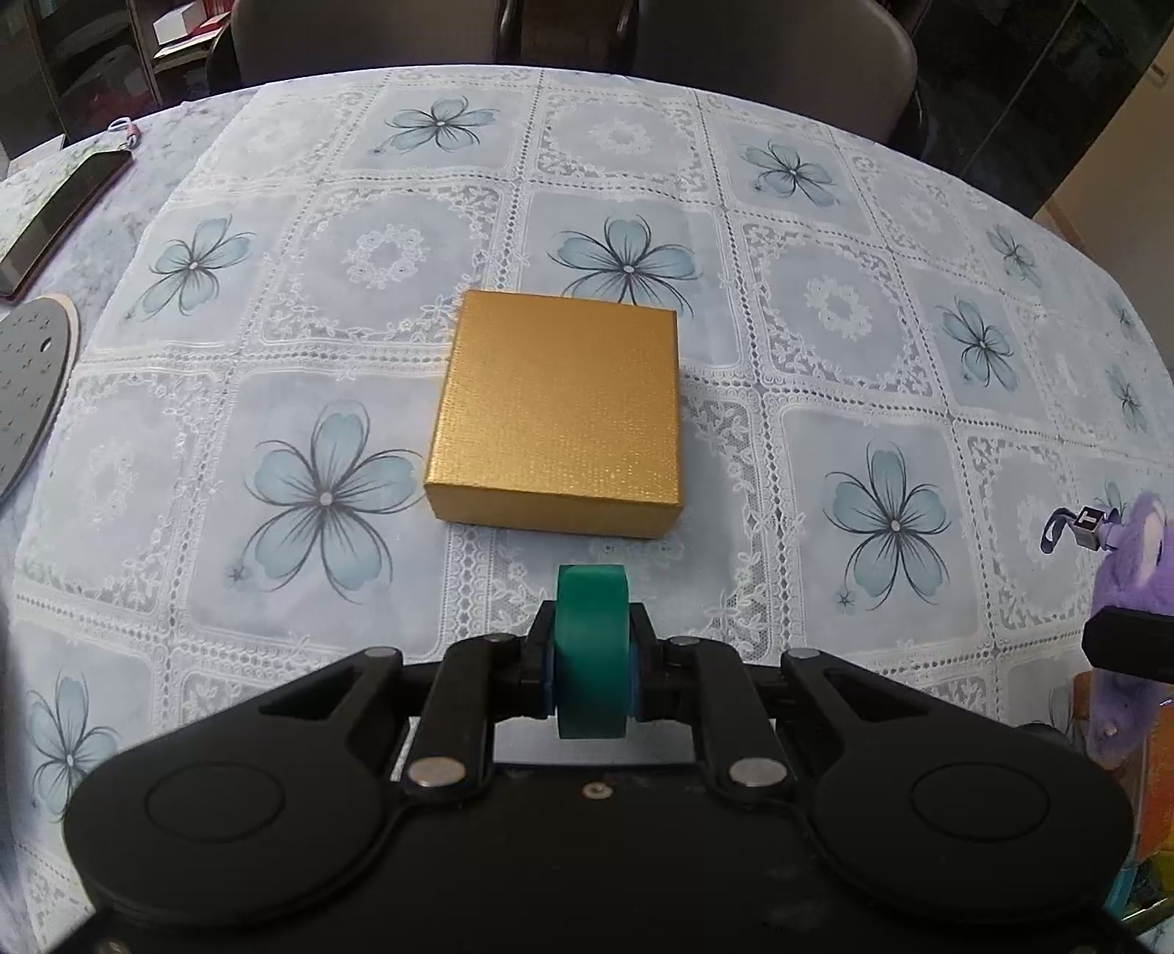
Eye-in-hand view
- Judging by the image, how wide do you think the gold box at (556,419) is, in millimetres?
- Around 82 mm, I'd say.
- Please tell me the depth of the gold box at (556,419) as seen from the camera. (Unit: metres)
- Somewhere near 0.182 m.
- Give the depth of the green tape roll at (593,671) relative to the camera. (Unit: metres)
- I'd say 0.115 m.
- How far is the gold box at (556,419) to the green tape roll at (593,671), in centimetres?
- I get 9.2 cm.
